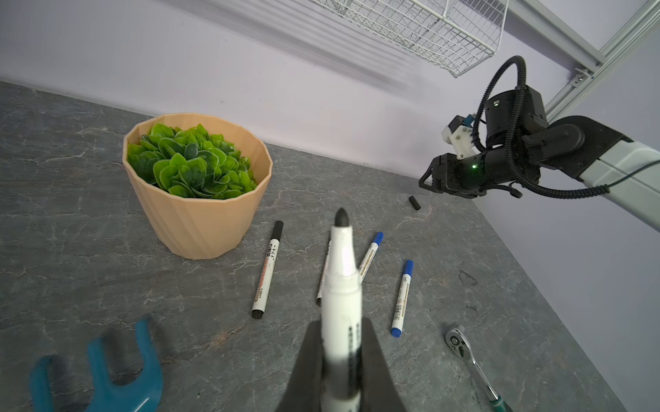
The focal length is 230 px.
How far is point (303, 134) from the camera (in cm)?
54.3
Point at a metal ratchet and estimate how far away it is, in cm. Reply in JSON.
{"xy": [457, 341], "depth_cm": 34.4}
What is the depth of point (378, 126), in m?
0.571
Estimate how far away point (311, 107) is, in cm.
50.7
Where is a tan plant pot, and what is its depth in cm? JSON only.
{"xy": [200, 228], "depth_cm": 23.3}
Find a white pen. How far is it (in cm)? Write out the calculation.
Position in the image: (271, 255)
Endpoints: (256, 318), (278, 220)
Size in pixels = √((278 - 256)² + (318 - 220)²) = 100 px
Physical size ≈ 13.7 cm
Distance from the camera = focal length · physical size / size in pixels = 230 · 13.7 / 100 = 31.5 cm
